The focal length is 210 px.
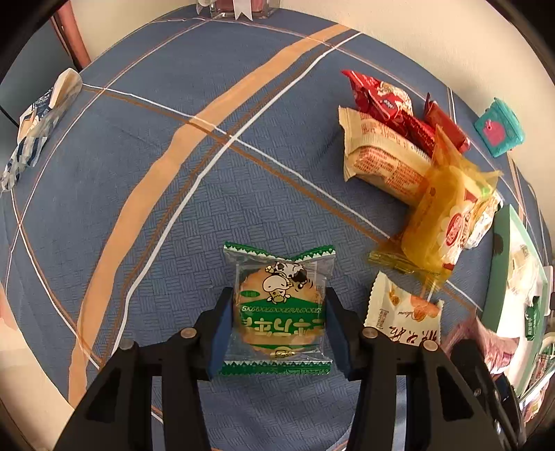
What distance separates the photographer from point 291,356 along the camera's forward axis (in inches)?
4.10

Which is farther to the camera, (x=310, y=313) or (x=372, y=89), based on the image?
(x=372, y=89)

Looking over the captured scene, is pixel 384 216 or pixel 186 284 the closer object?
pixel 186 284

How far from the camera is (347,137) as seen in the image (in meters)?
0.124

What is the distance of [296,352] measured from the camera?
0.340 feet

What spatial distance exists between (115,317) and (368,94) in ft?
0.839

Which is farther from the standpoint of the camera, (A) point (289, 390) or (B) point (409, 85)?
(B) point (409, 85)

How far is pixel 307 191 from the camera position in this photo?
0.145 metres

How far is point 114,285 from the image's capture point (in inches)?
4.68

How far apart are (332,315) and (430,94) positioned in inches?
13.46

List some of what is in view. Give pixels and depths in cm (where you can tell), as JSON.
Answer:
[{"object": "clear green-edged round rice-cracker packet", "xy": [279, 309]}, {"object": "blue plaid tablecloth", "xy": [139, 208], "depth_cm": 13.2}]

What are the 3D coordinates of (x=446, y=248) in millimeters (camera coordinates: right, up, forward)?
(100, -6, 96)

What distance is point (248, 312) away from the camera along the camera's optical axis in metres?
0.106

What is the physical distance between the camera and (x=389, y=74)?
0.195 m

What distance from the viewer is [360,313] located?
0.131 metres

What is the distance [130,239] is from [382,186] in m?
0.185

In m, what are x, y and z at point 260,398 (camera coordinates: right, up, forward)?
(-0.011, -0.106, 0.111)

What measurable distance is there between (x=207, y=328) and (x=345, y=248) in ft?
0.329
